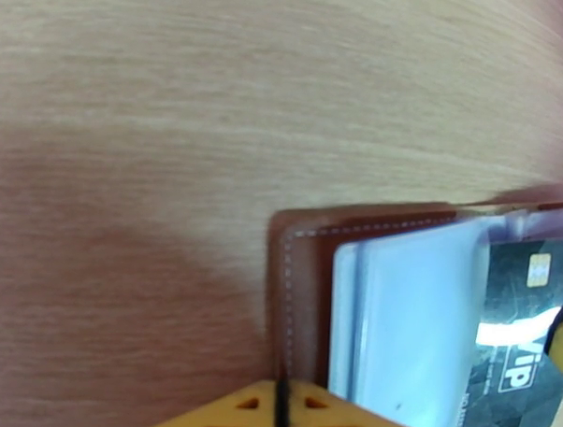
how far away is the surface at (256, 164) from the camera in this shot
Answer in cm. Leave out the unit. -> 8.7
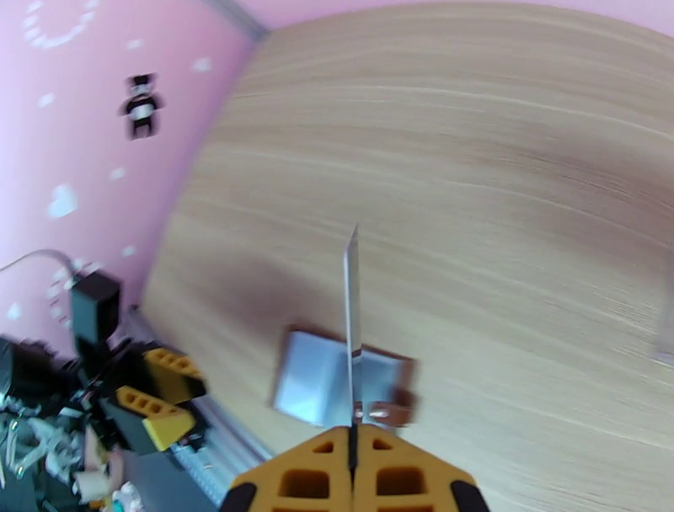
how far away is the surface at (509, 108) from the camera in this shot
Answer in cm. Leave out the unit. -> 33.9
